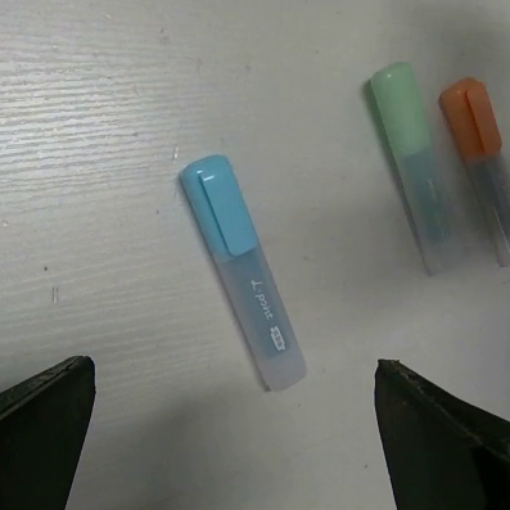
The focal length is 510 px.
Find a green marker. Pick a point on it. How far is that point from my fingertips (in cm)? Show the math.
Where the fingertips would meet: pixel (231, 370), depth ≈ 14.9 cm
Green marker: pixel (395, 86), depth ≈ 25.7 cm
Forward = object depth - fingertip depth = 25.7 - 14.9 = 10.8 cm
Right of the fingertips ≈ 8.0 cm
Down from the fingertips ≈ -13.3 cm
Straight-line distance = √(forward² + right² + down²) = √(10.8² + 8.0² + (-13.3)²) = 18.9 cm
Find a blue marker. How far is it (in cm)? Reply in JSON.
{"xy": [212, 189], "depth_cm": 22.2}
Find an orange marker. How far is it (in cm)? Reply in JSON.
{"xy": [466, 103], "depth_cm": 28.2}
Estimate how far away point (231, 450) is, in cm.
25.8
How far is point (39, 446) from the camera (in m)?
0.11
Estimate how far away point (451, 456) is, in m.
0.09
